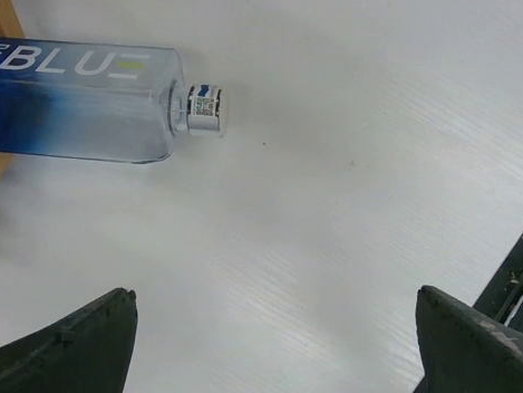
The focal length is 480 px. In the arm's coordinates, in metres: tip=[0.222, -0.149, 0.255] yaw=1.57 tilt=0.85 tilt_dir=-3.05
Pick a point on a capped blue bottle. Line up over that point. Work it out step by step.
Capped blue bottle: at (56, 98)
Going straight down, the gripper lands at: (308, 244)
Offset right in the image ~ -0.150 m
Offset up in the image ~ 0.097 m
Image right, in the arm's axes = (cos(yaw), sin(yaw)) = (cos(1.57), sin(1.57)) = (0.001, 1.000)
Image up, in the arm's axes = (-sin(yaw), cos(yaw)) = (-1.000, 0.001)
Move = offset right * image right + offset up * image up = -0.150 * (0.001, 1.000) + 0.097 * (-1.000, 0.001) = (-0.097, -0.150) m
Goal = tip + move = (0.222, -0.149) + (-0.097, -0.150) = (0.125, -0.299) m
Distance to move = sqrt((-0.097)**2 + (-0.150)**2) = 0.179 m
Lined up before the move (within 0.02 m)? 0.179 >= 0.02, so no
